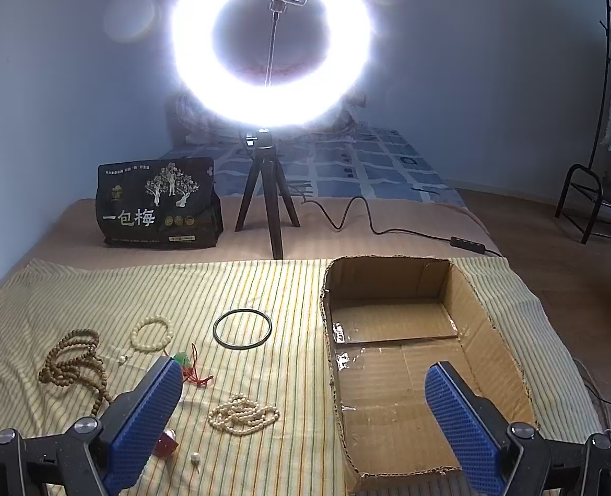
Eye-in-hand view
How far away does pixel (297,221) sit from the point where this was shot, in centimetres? 60.1 cm.
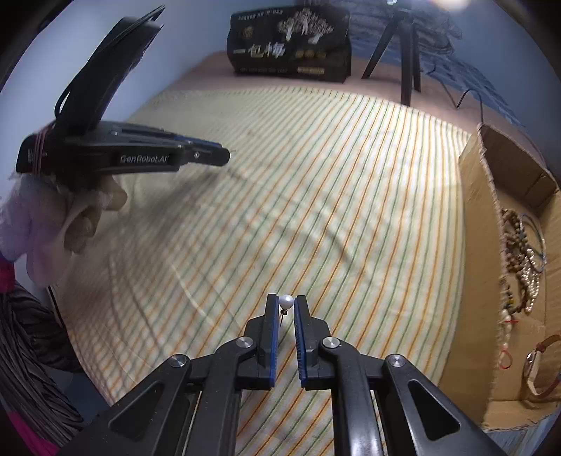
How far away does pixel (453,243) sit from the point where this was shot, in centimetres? 14.0 cm.
